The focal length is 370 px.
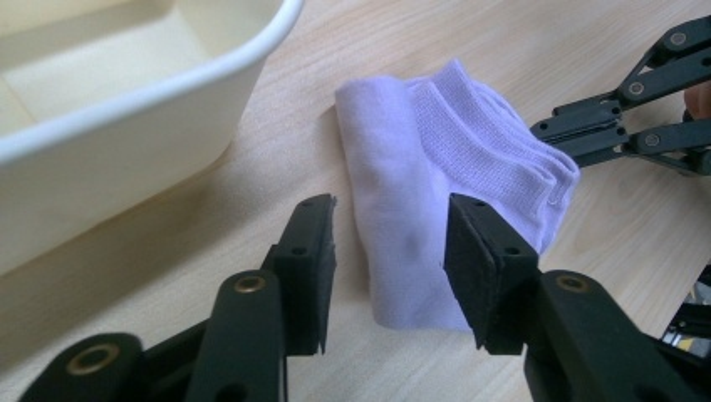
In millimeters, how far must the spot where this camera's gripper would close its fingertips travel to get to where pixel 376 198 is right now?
13

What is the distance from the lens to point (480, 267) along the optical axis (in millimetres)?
76

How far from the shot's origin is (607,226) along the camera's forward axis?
7.75 inches

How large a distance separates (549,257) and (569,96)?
0.092 m

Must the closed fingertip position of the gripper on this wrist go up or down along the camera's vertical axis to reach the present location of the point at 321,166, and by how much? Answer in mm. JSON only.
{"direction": "up", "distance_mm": 21}

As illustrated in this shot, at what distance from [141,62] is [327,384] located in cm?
12.6

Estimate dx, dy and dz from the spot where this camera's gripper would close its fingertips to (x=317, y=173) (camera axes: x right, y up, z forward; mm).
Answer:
(-24, 18, 25)

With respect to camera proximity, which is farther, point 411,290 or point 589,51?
point 589,51

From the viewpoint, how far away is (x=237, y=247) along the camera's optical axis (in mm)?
123

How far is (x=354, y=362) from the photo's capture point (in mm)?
133

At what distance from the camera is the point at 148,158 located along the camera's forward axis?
7.1 centimetres

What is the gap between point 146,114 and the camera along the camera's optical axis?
0.163 ft

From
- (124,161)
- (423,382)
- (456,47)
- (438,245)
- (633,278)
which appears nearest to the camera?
(124,161)

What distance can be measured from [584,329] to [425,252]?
72 mm

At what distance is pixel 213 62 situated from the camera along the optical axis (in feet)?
0.169

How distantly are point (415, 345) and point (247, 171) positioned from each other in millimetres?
92

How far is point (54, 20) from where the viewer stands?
0.110 m

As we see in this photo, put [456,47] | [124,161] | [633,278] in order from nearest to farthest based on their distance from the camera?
[124,161]
[456,47]
[633,278]

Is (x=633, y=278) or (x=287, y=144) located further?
(x=633, y=278)

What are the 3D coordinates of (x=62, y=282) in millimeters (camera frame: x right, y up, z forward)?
(-84, -23, 104)

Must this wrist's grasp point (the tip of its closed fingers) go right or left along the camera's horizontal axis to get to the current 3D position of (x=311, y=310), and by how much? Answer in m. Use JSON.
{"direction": "left", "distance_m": 0.018}

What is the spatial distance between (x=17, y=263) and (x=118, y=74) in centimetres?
6.2

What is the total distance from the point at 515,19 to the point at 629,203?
0.403 feet

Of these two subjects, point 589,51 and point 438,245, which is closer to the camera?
point 438,245

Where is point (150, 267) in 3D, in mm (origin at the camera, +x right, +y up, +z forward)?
(-64, -21, 113)

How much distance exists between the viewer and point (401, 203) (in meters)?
0.122

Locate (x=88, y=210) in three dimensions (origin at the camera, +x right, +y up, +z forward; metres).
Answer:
(-0.063, -0.002, 0.085)
